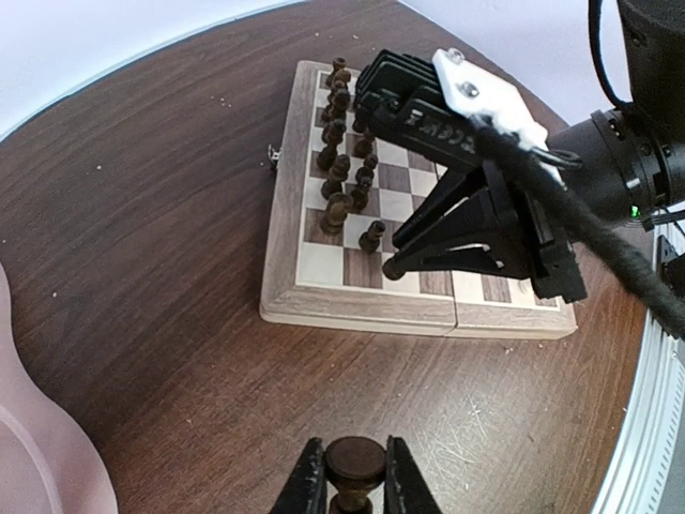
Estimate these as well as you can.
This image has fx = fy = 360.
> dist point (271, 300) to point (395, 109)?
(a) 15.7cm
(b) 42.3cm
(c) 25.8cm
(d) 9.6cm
a
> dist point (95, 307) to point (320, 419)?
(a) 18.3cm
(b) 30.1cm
a
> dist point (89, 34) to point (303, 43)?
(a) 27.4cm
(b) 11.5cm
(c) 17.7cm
a
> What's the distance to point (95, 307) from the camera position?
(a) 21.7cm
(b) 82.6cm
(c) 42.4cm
a
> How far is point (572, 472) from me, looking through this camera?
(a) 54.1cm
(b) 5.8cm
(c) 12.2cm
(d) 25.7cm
d
